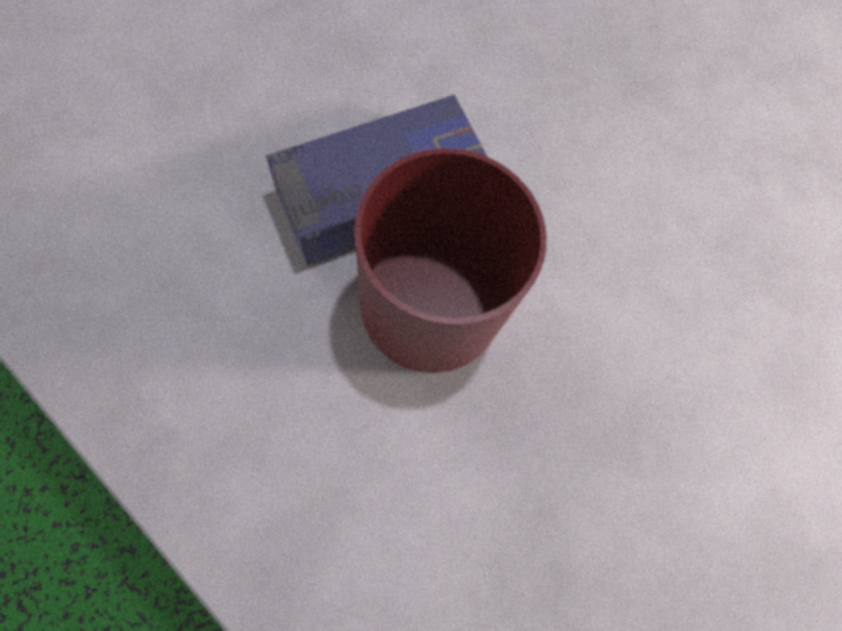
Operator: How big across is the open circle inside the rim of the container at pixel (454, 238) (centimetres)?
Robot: 8.4
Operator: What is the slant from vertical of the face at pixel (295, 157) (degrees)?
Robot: 90
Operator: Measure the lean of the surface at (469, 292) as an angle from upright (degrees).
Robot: 90
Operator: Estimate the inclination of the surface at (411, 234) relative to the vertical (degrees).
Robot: 1
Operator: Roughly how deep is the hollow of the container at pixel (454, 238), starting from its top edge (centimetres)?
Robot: 9.5
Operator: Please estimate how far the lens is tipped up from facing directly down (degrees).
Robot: 19
